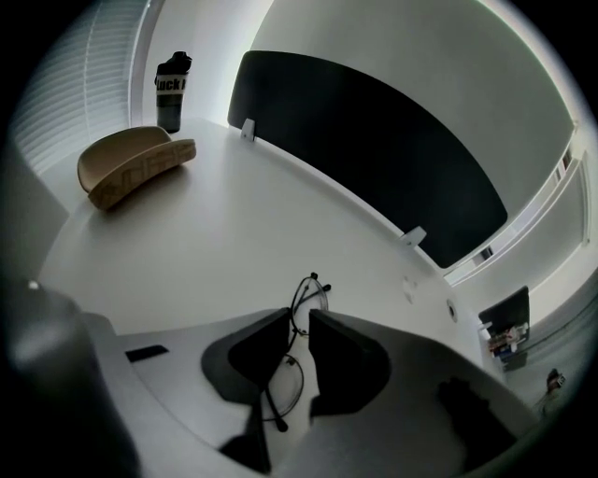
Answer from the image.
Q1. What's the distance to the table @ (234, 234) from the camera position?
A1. 15.1 centimeters

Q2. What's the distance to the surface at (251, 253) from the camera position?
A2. 14.6 centimeters

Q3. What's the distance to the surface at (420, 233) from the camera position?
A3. 28.7 centimeters

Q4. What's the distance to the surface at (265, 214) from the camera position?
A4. 19.0 centimeters

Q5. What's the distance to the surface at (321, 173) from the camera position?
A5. 33.4 centimeters

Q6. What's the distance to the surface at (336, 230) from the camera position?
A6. 23.1 centimeters

